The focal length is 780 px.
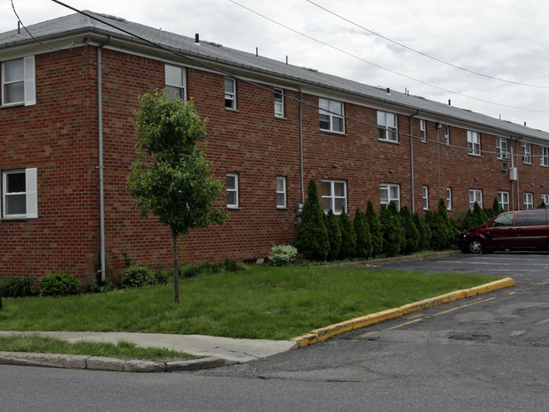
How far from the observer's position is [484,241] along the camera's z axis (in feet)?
102

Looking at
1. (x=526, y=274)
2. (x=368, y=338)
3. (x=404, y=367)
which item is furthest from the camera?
(x=526, y=274)

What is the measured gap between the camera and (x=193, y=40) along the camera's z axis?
26.9 m

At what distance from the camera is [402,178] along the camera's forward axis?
3103 centimetres

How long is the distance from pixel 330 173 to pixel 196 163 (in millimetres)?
13172

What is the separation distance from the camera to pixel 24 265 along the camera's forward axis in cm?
1876

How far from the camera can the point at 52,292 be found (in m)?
17.6

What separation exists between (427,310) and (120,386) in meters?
7.45

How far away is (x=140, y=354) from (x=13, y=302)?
283 inches

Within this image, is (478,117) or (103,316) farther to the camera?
(478,117)

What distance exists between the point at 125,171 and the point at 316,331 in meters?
8.71

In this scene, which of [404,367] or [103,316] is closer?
[404,367]

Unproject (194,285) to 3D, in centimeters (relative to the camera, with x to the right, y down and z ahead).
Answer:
(-178, 174, 1721)

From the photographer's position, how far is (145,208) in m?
14.6

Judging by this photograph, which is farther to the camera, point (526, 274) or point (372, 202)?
point (372, 202)

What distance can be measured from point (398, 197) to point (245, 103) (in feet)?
33.3

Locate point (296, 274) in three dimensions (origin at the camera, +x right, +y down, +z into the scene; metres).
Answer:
(0.51, 1.60, 18.38)

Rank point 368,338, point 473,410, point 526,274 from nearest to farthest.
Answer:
1. point 473,410
2. point 368,338
3. point 526,274

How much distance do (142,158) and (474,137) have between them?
26012 mm

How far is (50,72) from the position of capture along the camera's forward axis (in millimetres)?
18503

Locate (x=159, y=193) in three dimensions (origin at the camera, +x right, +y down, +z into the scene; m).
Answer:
(-2.05, -0.23, 13.87)

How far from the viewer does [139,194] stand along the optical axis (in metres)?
14.3

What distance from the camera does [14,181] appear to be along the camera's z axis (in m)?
19.4
